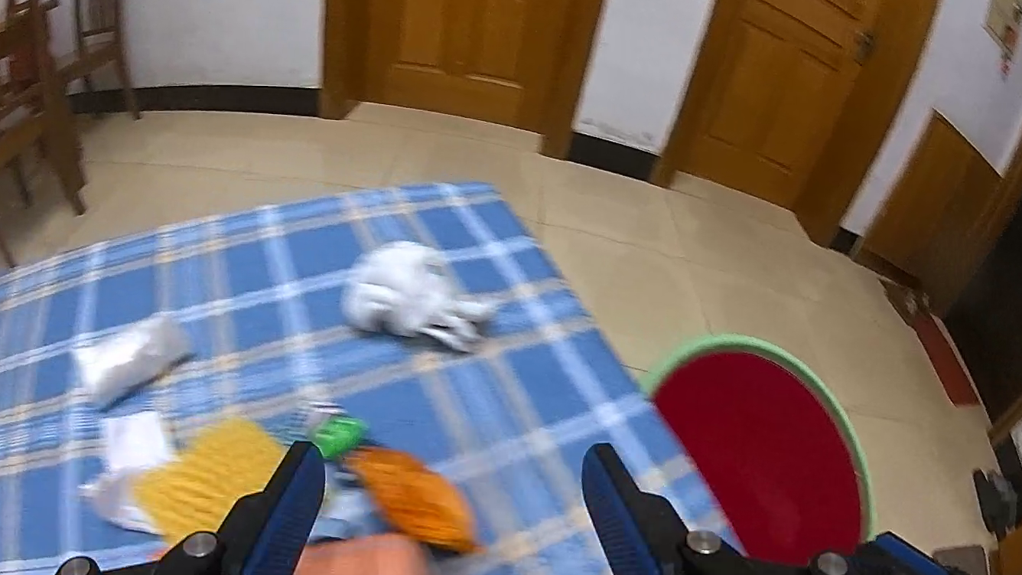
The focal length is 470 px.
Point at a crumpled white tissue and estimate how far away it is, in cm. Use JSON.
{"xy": [404, 294], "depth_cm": 25.7}
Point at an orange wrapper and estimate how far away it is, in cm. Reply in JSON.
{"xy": [419, 498], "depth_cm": 18.8}
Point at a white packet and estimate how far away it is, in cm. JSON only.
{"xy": [129, 362], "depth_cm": 21.5}
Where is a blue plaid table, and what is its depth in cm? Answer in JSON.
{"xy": [539, 374], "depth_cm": 27.3}
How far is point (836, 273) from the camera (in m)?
1.557
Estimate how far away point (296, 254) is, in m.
0.318
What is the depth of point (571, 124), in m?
1.590
